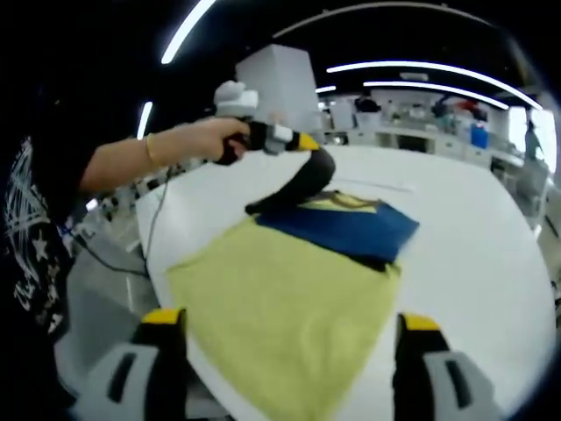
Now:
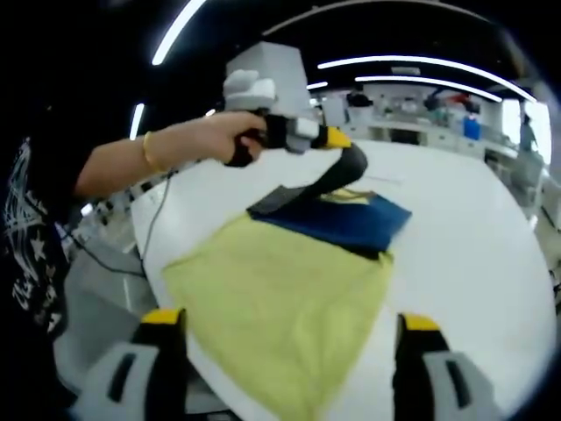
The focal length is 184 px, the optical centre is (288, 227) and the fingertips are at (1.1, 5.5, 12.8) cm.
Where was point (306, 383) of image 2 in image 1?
[308, 391]
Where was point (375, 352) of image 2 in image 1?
[379, 362]
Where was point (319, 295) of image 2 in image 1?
[324, 304]
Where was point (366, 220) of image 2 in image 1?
[373, 230]
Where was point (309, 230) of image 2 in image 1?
[314, 237]
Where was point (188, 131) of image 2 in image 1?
[187, 132]
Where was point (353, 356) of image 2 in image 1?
[358, 367]
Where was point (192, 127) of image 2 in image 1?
[190, 130]
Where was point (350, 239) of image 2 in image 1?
[355, 249]
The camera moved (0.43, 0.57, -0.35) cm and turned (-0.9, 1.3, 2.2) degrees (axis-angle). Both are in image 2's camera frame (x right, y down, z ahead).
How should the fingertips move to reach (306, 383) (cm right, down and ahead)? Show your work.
Same point in image 1: (308, 391)
Lens distortion: too large to triangulate
Depth ≈ 12.7 cm
Right of the camera ≈ 1.7 cm
Down from the camera ≈ 14.8 cm
From the fingertips = (right, down, depth) − fingertips = (1.7, 14.8, 12.7) − (1.1, 5.5, 12.8) = (0.6, 9.3, -0.1) cm
Between the fingers? no
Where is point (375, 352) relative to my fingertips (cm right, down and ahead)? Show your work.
Same point in image 1: (379, 362)
Lens distortion: too large to triangulate
Depth ≈ 13.8 cm
Right of the camera ≈ 8.8 cm
Down from the camera ≈ 12.5 cm
From the fingertips = (right, down, depth) − fingertips = (8.8, 12.5, 13.8) − (1.1, 5.5, 12.8) = (7.7, 7.0, 1.0) cm
Between the fingers? no
